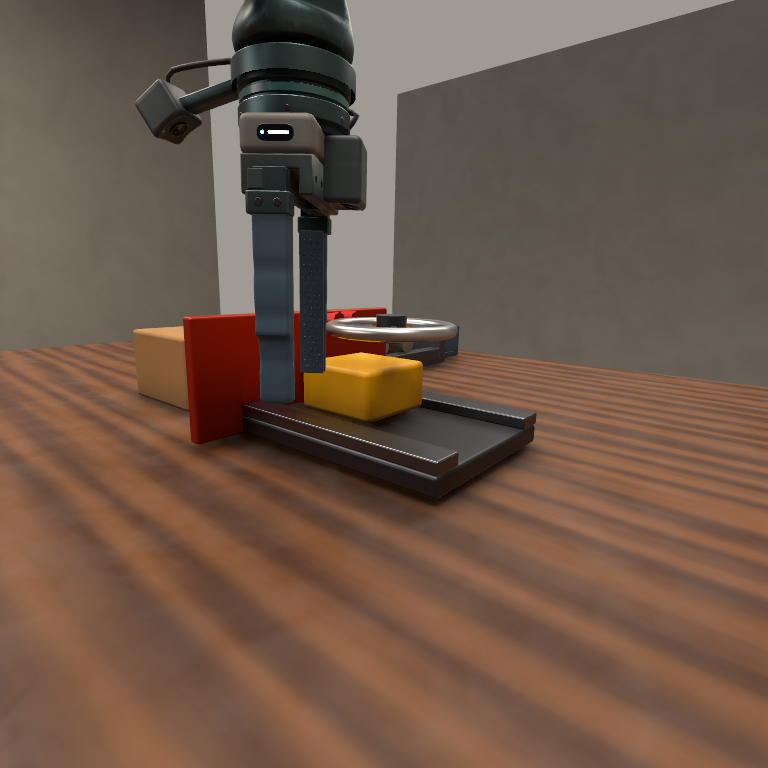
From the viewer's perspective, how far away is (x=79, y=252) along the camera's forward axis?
396.4 centimetres

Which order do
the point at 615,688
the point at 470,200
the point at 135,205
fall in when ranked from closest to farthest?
1. the point at 615,688
2. the point at 135,205
3. the point at 470,200

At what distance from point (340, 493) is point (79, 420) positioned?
0.353 meters

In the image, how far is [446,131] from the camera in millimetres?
6473

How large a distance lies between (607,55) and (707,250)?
2358mm

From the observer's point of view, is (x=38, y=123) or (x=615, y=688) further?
(x=38, y=123)

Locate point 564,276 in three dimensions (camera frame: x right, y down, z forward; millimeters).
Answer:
(2170, -1292, 5786)

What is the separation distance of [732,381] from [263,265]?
5.884 meters

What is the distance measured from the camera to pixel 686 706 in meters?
0.189

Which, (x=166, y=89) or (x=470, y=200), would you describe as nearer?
(x=166, y=89)

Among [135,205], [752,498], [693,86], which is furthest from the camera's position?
[693,86]

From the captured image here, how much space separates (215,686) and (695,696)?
19.3 cm

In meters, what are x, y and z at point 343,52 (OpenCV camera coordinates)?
(-0.022, -0.182, 0.264)

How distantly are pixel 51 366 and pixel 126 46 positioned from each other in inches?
176.62

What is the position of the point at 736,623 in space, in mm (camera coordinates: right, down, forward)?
(173, 117, 236)

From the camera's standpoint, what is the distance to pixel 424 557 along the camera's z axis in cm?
28.6

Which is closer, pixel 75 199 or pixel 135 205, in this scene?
pixel 75 199

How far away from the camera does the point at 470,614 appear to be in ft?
0.782

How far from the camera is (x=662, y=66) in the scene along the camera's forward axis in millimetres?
4866

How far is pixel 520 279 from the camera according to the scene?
20.129ft

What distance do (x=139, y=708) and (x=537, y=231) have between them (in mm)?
6377

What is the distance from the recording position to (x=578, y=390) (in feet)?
2.439

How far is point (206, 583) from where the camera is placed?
258mm
